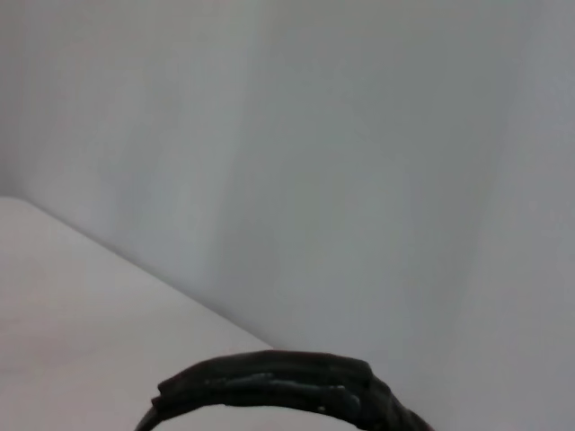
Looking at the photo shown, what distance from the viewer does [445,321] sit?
46.7 centimetres

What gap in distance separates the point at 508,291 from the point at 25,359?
0.395m

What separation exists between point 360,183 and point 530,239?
0.502 feet

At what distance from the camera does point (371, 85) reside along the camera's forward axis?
488 millimetres

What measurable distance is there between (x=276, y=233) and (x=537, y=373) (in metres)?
0.271

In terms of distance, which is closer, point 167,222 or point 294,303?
point 294,303

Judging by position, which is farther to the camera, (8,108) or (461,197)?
(8,108)

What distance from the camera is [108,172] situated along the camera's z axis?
2.382ft

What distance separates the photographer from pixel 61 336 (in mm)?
496

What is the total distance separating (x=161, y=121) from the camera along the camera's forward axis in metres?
0.656

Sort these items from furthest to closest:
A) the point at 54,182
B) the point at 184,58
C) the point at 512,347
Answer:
the point at 54,182 → the point at 184,58 → the point at 512,347

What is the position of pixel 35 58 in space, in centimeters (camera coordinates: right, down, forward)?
(-37.7, -23.1, 80.2)

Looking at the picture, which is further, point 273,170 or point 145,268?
point 145,268

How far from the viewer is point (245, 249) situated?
0.594 m

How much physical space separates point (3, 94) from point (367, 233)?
0.670 meters

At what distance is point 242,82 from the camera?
0.575 metres

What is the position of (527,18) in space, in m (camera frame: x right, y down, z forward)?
(0.173, -0.147, 0.407)

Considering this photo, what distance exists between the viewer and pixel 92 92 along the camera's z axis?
28.76 inches

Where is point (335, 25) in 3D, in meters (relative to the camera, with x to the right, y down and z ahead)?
(0.038, -0.176, 0.503)

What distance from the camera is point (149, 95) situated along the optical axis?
66.4 cm

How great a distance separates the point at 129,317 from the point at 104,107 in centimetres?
30.6

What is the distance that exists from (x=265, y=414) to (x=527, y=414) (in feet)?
0.684

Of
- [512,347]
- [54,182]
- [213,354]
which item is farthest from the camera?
[54,182]
